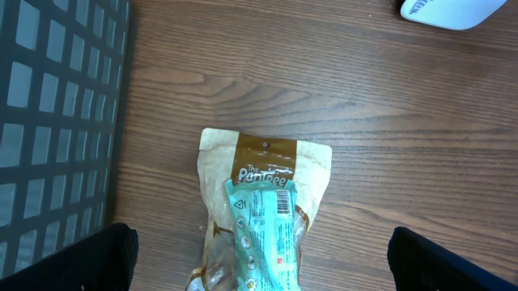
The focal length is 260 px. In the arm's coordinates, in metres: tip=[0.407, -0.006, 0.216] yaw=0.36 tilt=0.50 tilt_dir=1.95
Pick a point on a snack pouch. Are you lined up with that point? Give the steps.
Snack pouch: at (269, 166)
Spot straight below the gripper: (259, 185)
Gap right in the image ~ 0.010 m
Gap up in the image ~ 0.020 m
Image right, in the arm's axes = (cos(yaw), sin(yaw)) = (cos(0.36), sin(0.36)) = (0.936, 0.352)
Image up, in the arm's axes = (-sin(yaw), cos(yaw)) = (-0.352, 0.936)
Move = gap right * image right + gap up * image up = 0.010 * (0.936, 0.352) + 0.020 * (-0.352, 0.936) = (0.002, 0.022) m
New position = tip + move = (0.407, -0.006) + (0.002, 0.022) = (0.409, 0.016) m
Length of the move = sqrt(0.002**2 + 0.022**2) = 0.022 m
Lined up (within 0.02 m)? 0.022 >= 0.02, so no
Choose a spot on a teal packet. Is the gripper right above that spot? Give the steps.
Teal packet: at (261, 200)
Spot straight below the gripper: (259, 185)
Gap right in the image ~ 0.002 m
Gap up in the image ~ -0.015 m
Image right, in the arm's axes = (cos(yaw), sin(yaw)) = (cos(0.36), sin(0.36)) = (0.936, 0.352)
Image up, in the arm's axes = (-sin(yaw), cos(yaw)) = (-0.352, 0.936)
Move = gap right * image right + gap up * image up = 0.002 * (0.936, 0.352) + (-0.015) * (-0.352, 0.936) = (0.007, -0.013) m
New position = tip + move = (0.407, -0.006) + (0.007, -0.013) = (0.414, -0.019) m
Length of the move = sqrt(0.007**2 + (-0.013)**2) = 0.015 m
Lined up (within 0.02 m)? 0.015 < 0.02, so yes
